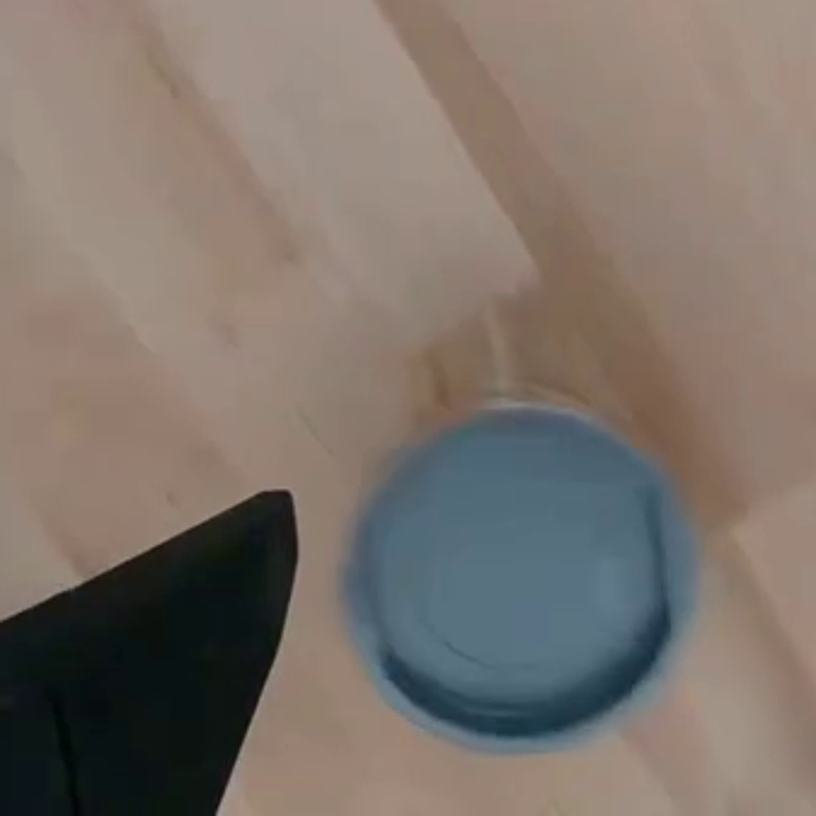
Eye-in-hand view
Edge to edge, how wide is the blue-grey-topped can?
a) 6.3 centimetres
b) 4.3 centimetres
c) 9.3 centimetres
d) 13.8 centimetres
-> a
